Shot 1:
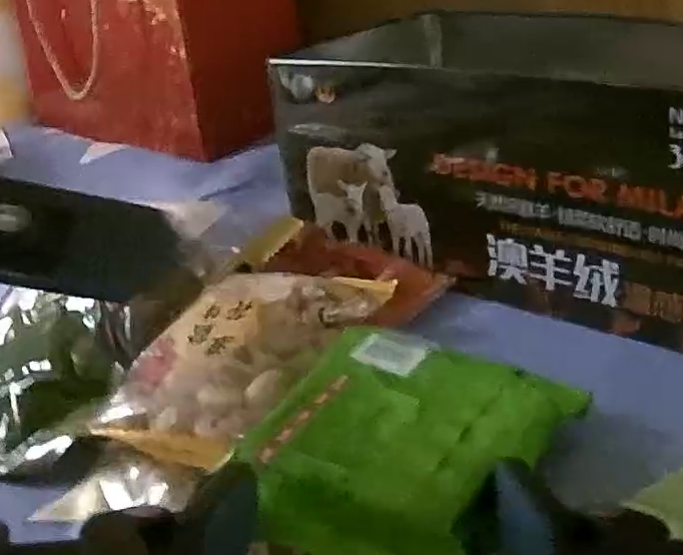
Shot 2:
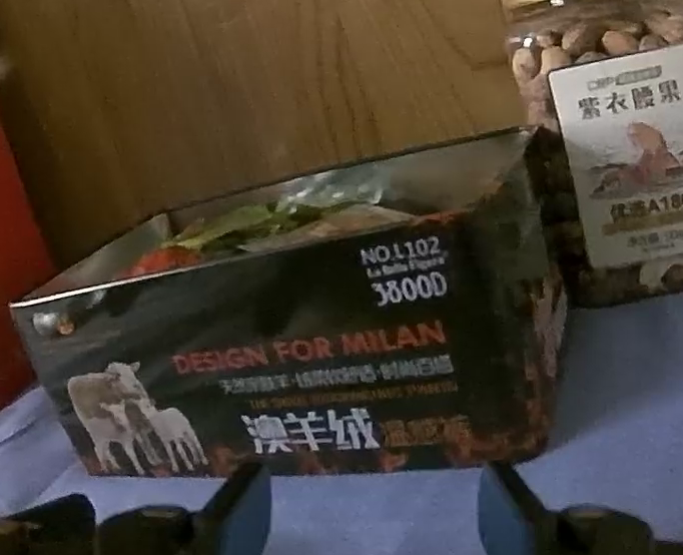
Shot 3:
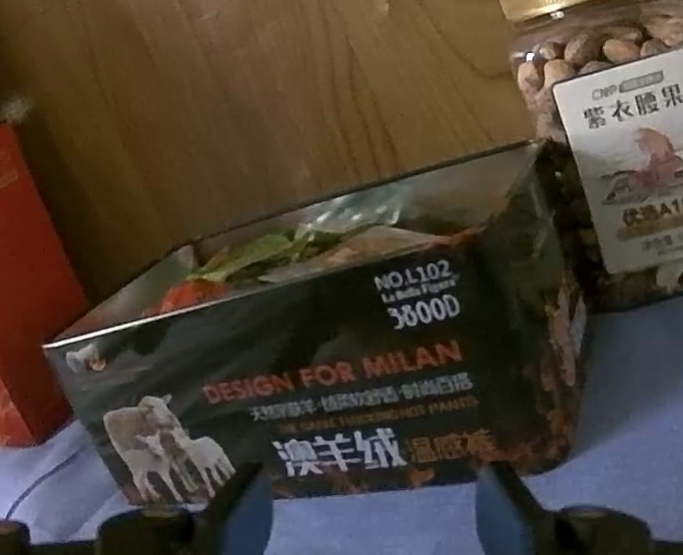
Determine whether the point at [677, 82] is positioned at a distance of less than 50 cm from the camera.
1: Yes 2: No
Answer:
1
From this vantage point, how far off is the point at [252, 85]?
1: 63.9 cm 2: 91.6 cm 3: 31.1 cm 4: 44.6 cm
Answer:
4
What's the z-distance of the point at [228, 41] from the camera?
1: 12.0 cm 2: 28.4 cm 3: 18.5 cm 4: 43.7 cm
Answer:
4
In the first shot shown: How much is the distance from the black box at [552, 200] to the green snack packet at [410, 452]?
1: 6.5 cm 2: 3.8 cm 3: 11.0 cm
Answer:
3
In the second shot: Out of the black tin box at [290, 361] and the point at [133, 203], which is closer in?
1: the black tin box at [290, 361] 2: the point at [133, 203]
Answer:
1
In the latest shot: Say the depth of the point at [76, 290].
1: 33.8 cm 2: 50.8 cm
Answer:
2
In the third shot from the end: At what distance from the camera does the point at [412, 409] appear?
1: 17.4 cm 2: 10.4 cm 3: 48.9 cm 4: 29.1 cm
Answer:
1
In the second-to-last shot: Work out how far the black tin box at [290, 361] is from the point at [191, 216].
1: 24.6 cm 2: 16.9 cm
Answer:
2
